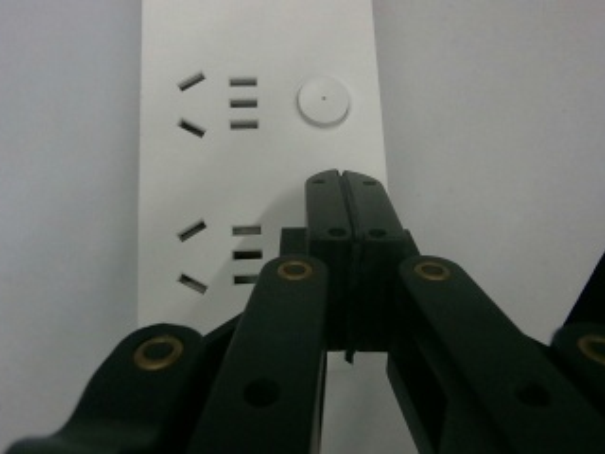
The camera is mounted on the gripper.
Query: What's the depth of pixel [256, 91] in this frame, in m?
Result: Approx. 0.117 meters
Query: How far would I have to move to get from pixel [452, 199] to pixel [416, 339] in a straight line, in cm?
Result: Approx. 9.0 centimeters
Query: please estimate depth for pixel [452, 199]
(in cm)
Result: Approx. 14.5 centimeters
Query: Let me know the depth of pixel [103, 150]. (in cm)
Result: Approx. 14.2 centimeters
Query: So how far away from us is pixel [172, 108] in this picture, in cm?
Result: Approx. 11.5 centimeters
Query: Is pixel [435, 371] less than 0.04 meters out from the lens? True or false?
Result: False
